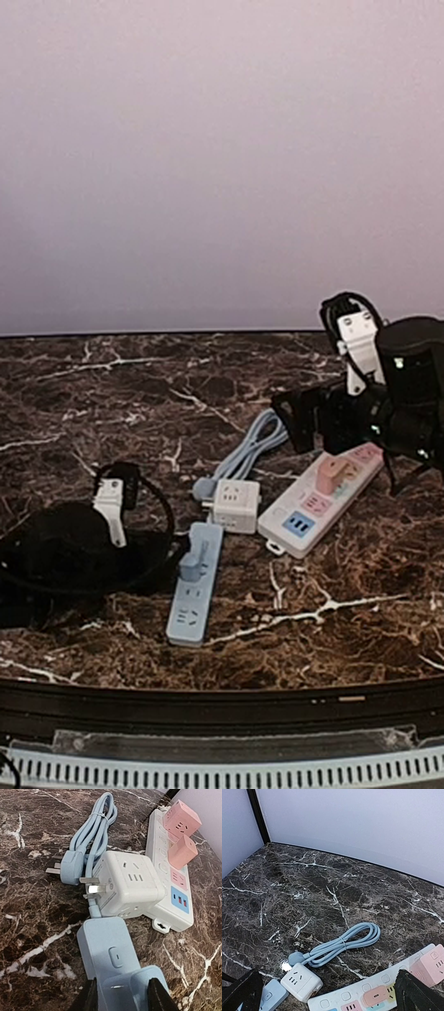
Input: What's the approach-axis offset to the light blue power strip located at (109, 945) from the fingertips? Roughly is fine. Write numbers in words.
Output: four centimetres
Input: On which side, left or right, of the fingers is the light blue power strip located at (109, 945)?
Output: left
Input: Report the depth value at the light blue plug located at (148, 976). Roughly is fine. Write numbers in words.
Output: nine centimetres
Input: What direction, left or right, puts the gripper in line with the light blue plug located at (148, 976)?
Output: right
